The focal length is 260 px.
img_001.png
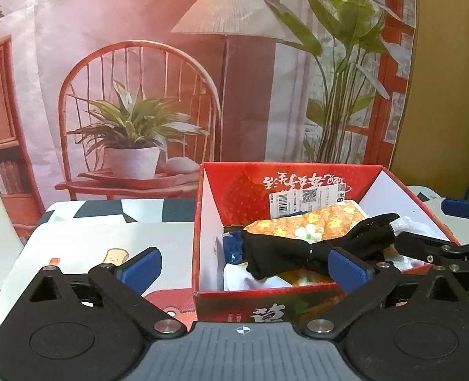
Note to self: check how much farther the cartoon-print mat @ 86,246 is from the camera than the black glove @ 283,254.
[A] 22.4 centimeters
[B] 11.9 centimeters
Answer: B
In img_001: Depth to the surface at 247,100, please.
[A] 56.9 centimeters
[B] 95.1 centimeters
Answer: A
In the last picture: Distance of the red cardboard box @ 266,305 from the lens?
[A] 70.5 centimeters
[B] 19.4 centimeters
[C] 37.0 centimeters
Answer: B
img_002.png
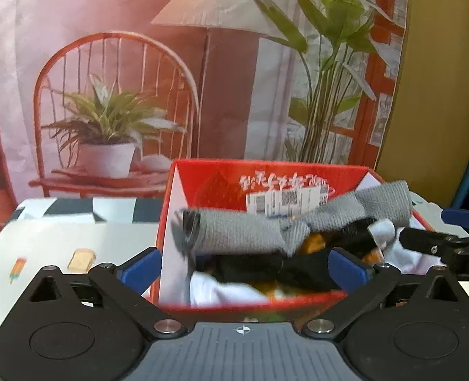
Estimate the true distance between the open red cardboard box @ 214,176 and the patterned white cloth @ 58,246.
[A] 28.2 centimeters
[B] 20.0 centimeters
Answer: A
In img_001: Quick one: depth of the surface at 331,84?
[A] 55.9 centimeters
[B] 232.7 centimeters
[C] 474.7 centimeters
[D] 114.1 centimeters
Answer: A
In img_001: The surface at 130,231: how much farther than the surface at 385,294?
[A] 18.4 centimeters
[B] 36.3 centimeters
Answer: B
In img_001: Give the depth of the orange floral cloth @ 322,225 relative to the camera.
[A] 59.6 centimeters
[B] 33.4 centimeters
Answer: B
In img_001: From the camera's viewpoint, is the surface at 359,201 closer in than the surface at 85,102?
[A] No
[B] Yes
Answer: B
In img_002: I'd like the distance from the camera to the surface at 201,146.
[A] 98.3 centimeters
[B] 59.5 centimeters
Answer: B
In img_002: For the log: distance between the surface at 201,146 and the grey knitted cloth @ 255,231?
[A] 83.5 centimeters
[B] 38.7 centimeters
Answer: B
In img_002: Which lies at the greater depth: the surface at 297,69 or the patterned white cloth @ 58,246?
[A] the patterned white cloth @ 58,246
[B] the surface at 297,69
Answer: B
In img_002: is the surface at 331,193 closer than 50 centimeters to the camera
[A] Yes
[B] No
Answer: A
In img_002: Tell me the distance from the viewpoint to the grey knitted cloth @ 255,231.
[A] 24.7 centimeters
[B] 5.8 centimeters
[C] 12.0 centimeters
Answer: A
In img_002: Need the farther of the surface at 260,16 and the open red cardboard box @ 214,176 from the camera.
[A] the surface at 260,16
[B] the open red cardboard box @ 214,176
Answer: A
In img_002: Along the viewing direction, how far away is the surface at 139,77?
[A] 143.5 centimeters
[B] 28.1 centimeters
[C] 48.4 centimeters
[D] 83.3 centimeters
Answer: C
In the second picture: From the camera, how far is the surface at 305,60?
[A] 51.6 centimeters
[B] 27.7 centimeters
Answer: A
